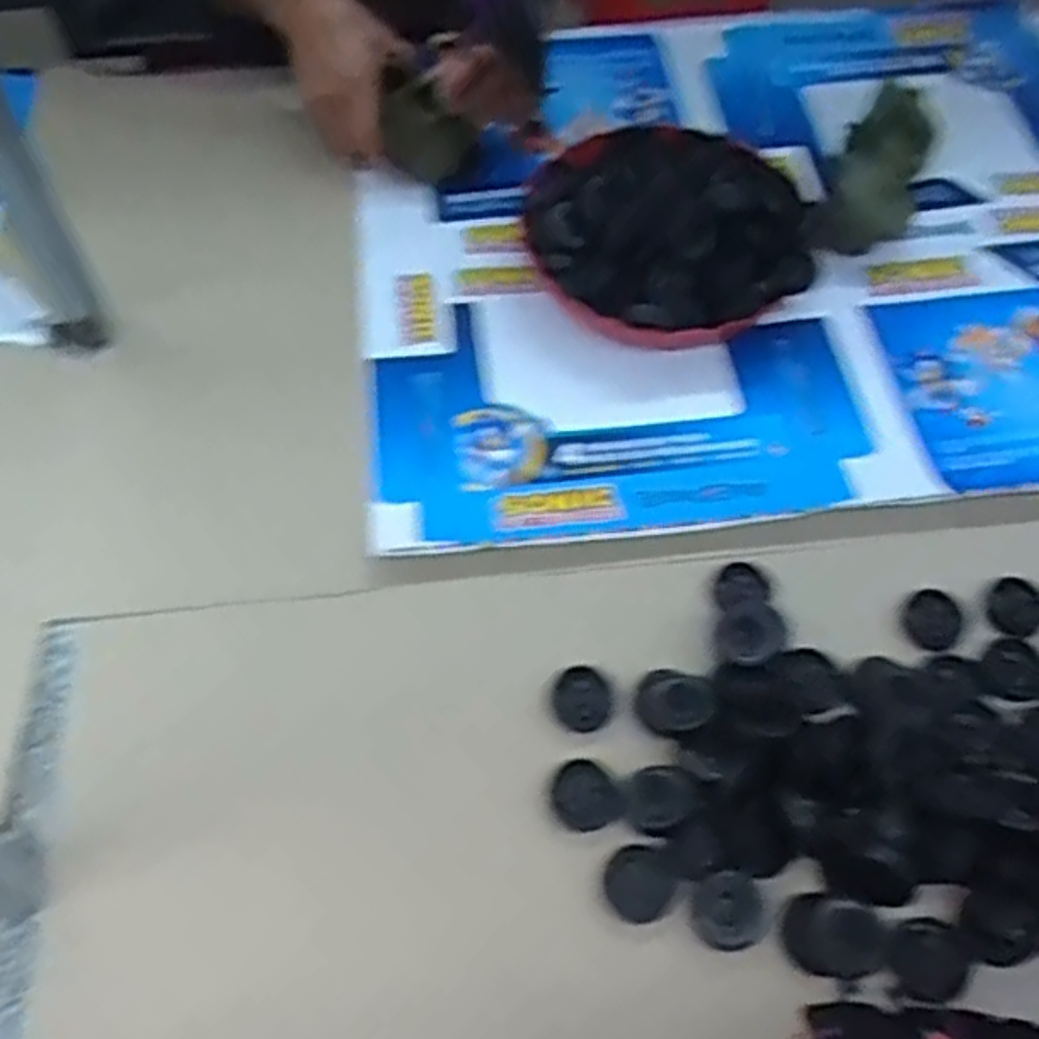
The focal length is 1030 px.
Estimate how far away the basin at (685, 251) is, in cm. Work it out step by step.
Opposite edges: (522, 236), (807, 236)
Real span ≈ 22.7 cm
Span in the image = 807 - 522 = 285 px
Depth = focal length × real span / span in the image = 1030 × 22.7 / 285 = 82.0 cm
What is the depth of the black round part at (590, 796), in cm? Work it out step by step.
Opposite edges: (548, 794), (621, 794)
Real span ≈ 4.5 cm
Span in the image = 621 - 548 = 73 px
Depth = focal length × real span / span in the image = 1030 × 4.5 / 73 = 63.5 cm
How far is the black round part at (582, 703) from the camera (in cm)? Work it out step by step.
Opposite edges: (581, 665), (581, 733)
Real span ≈ 4.4 cm
Span in the image = 733 - 665 = 68 px
Depth = focal length × real span / span in the image = 1030 × 4.4 / 68 = 66.6 cm
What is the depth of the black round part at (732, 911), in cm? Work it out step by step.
Opposite edges: (728, 871), (728, 951)
Real span ≈ 4.6 cm
Span in the image = 951 - 871 = 80 px
Depth = focal length × real span / span in the image = 1030 × 4.6 / 80 = 59.2 cm
